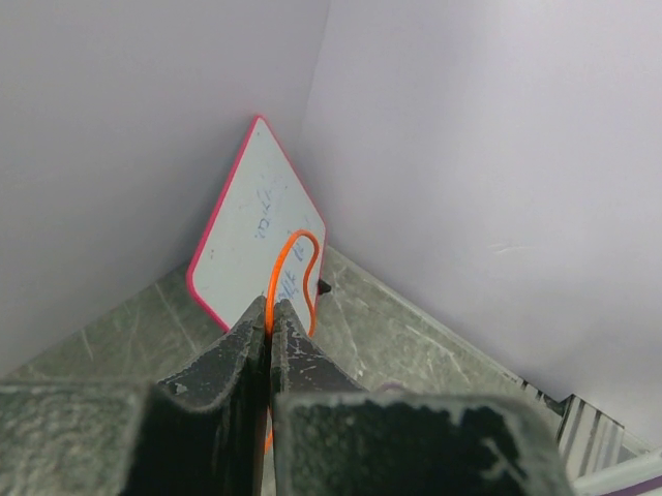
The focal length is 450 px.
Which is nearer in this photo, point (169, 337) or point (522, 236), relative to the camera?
point (169, 337)

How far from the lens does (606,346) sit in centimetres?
79.0

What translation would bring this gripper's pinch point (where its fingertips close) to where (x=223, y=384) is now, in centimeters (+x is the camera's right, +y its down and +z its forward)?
(0.1, 0.5, -7.3)

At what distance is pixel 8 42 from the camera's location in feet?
1.312

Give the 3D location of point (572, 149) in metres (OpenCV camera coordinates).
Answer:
(0.348, -0.143, 0.676)

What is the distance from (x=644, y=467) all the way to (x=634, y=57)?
47.9cm

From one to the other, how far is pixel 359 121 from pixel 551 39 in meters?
0.333

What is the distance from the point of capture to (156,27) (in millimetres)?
525

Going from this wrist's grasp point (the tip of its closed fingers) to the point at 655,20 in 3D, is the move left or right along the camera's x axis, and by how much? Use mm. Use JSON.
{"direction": "right", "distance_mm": 402}

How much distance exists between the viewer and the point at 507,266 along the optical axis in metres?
0.820

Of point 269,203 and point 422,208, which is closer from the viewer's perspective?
point 269,203

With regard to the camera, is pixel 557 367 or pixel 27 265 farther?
pixel 557 367

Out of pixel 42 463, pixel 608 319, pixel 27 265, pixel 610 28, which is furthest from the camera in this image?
pixel 608 319

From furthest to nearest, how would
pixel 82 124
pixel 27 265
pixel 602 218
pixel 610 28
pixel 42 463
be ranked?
pixel 602 218 > pixel 610 28 > pixel 27 265 > pixel 82 124 > pixel 42 463

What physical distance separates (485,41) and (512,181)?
21.8 centimetres

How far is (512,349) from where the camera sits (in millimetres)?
896

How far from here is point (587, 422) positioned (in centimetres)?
83.2

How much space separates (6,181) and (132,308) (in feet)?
1.100

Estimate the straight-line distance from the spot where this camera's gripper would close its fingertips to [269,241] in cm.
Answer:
57.7

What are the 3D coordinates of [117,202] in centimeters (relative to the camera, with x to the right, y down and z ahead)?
(-31.0, -6.7, 62.2)

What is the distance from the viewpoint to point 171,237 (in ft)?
2.539

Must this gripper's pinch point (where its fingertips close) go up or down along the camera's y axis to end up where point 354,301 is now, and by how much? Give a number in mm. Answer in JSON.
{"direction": "down", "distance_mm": 87}

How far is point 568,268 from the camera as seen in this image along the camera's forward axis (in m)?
0.763

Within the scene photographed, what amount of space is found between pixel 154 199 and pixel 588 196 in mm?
659

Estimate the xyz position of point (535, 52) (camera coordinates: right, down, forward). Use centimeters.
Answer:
(28.1, -27.2, 64.3)

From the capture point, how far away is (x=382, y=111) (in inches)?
31.93

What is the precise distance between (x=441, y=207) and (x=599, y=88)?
29.9 cm
